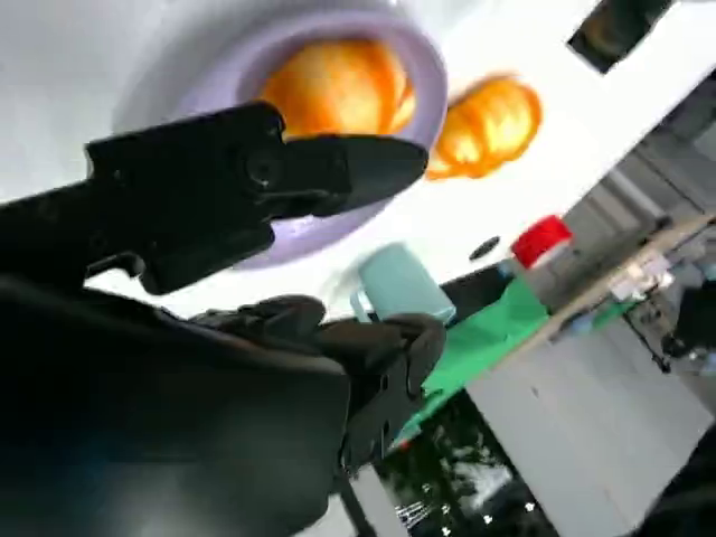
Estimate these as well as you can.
The camera depth at the mug at (399, 288) is 0.5 meters.
The camera depth at point (646, 454) is 2.4 meters.
The camera depth at point (556, 371) is 2.5 meters.
The camera depth at point (517, 94) is 0.3 meters.
The camera depth at point (622, 347) is 2.7 meters.
